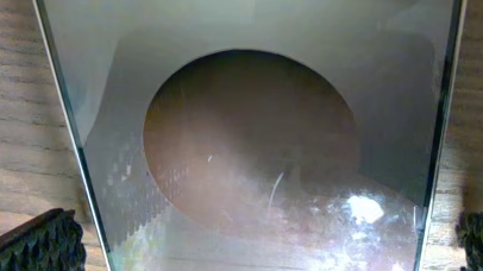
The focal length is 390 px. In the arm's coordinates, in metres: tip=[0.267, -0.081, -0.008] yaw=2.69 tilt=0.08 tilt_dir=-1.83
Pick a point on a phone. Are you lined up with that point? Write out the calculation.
Phone: at (253, 121)
Spot straight below the gripper: (276, 234)
Gap right in the image ≈ -0.005 m
Gap up in the image ≈ 0.031 m
Image right, in the arm's axes = (cos(yaw), sin(yaw)) = (cos(2.69), sin(2.69)) = (-0.900, 0.436)
Image up, in the arm's axes = (-sin(yaw), cos(yaw)) = (-0.436, -0.900)
Move = gap right × image right + gap up × image up = -0.005 × (-0.900, 0.436) + 0.031 × (-0.436, -0.900) = (-0.009, -0.030) m
New position = tip + move = (0.267, -0.081) + (-0.009, -0.030) = (0.258, -0.111) m
Distance to move = √((-0.009)² + (-0.030)²) = 0.031 m
Lined up (within 0.02 m)? 0.031 ≥ 0.02, so no
